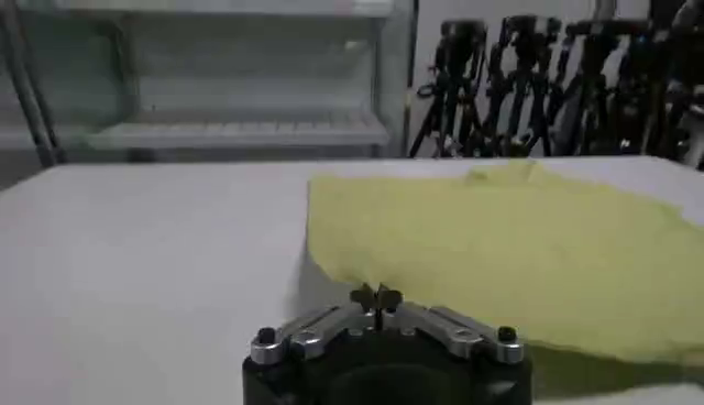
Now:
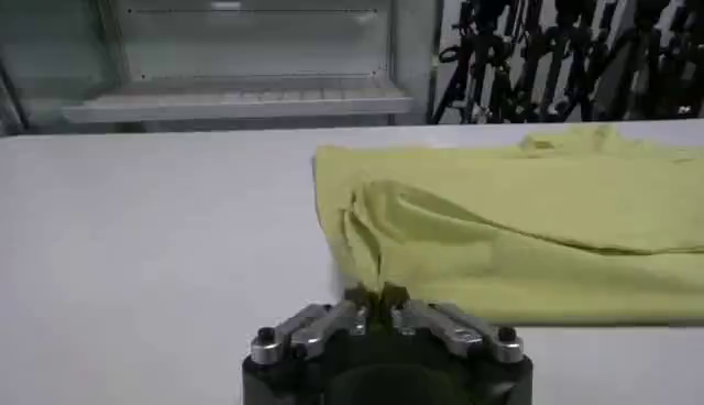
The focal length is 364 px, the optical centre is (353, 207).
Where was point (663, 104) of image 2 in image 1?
[611, 137]
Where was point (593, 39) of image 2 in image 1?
[550, 81]
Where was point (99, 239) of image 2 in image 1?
[152, 241]
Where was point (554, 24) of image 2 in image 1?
[515, 68]
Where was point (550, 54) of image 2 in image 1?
[513, 93]
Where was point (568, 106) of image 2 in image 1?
[531, 137]
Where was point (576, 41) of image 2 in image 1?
[536, 82]
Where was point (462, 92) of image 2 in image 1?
[437, 125]
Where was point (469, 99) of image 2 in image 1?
[442, 131]
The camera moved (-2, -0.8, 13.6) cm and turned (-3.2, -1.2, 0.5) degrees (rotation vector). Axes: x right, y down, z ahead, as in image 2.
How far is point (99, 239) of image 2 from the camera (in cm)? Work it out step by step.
Match in image 1: (152, 241)
Lens distortion: small
Corrected for the turn = (152, 241) rotated by (3.2, 1.2, -0.5) degrees = (163, 222)
Shift in x = 163 - 99 = 64 px
Pixels from centre = 163 - 353 = -190 px
Depth = (focal length × move right - pixels from centre × move ahead) / shift = (364 × (-2) - (-190) × 13.6) / 64 = (-728 - (-2584)) / 64 = 1856 / 64 = 29.0 cm
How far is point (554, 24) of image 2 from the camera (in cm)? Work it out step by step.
Match in image 1: (515, 68)
Lens distortion: small
Corrected for the turn = (515, 68) rotated by (3.2, 1.2, -0.5) degrees = (527, 41)
Shift in x = 527 - 554 = -27 px
Pixels from centre = 527 - 353 = 174 px
Depth = (focal length × move right - pixels from centre × move ahead) / shift = (364 × (-2) - 174 × 13.6) / (-27) = (-728 - 2366.4) / (-27) = -3094.4 / (-27) = 114.6 cm
